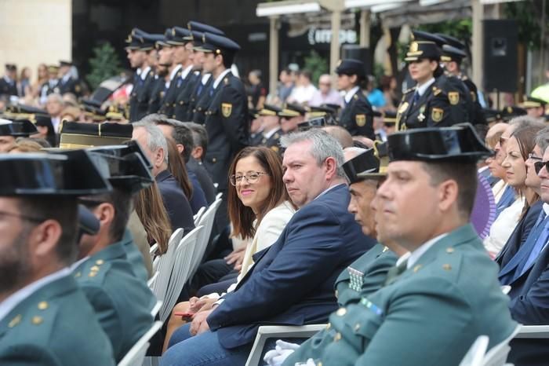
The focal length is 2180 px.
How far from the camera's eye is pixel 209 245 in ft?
52.4

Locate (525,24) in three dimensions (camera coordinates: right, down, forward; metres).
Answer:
(4.05, -2.55, 35.19)

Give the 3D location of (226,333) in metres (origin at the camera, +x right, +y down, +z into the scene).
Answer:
(-0.20, 0.64, 9.27)

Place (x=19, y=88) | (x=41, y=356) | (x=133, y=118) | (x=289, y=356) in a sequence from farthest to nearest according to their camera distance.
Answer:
(x=19, y=88)
(x=133, y=118)
(x=289, y=356)
(x=41, y=356)

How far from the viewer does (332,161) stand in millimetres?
9930

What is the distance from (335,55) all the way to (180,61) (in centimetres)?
703

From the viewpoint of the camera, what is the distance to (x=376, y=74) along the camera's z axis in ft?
162

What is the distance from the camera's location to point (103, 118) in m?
26.1

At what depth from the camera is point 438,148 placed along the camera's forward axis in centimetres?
582

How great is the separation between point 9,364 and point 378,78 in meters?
43.3

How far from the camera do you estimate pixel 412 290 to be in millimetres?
5543

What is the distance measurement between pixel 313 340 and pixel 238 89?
1494 centimetres

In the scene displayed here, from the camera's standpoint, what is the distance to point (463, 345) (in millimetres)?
5457

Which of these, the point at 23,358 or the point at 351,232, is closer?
the point at 23,358

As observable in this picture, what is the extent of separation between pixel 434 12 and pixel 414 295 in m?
26.1

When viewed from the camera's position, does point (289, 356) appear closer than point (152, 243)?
Yes

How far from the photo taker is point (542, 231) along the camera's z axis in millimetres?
9648

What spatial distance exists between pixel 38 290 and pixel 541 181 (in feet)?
16.4

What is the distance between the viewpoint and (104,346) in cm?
532

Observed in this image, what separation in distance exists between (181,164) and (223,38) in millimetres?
9548

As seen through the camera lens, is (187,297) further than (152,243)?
Yes

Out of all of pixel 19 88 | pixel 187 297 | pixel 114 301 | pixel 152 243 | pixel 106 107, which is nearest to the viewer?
pixel 114 301

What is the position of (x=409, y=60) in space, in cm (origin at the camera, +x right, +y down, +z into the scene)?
(121, -110, 1958)
